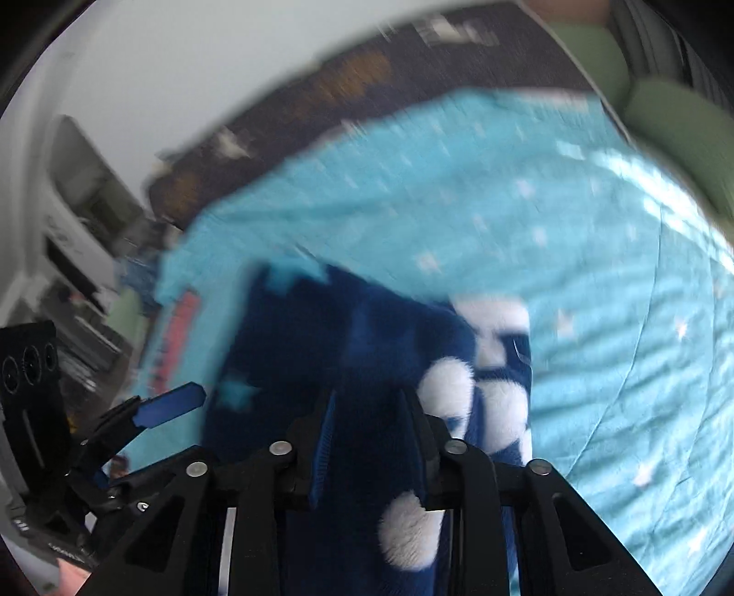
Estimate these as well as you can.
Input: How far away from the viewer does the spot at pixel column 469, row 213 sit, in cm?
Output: The camera is 32.5 centimeters from the spot at pixel column 469, row 213.
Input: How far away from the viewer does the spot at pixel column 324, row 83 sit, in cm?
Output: The camera is 70.4 centimeters from the spot at pixel column 324, row 83.
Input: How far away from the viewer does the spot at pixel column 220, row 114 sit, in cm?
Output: The camera is 88.4 centimeters from the spot at pixel column 220, row 114.
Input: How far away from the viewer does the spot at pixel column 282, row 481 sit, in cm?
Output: The camera is 6.7 centimeters from the spot at pixel column 282, row 481.
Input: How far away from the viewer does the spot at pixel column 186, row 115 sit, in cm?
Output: The camera is 85.9 centimeters from the spot at pixel column 186, row 115.
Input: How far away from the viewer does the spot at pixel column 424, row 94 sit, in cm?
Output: The camera is 57.8 centimeters from the spot at pixel column 424, row 94.
